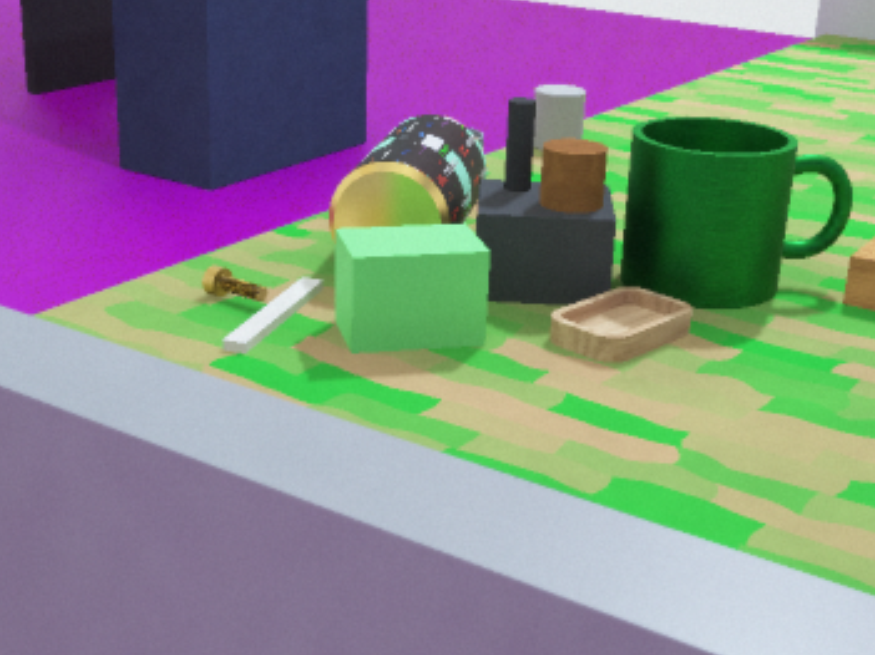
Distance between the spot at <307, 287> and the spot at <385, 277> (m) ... 0.088 metres
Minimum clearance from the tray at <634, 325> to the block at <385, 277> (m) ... 0.033 metres
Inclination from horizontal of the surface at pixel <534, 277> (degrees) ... 90 degrees
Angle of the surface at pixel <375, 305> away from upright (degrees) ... 0 degrees
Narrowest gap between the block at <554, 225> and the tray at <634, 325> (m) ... 0.006 metres
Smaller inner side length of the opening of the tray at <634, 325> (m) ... 0.036 metres
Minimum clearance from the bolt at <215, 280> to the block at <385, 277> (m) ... 0.038 metres
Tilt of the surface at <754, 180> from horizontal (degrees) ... 90 degrees
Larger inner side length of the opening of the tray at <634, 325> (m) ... 0.060 metres
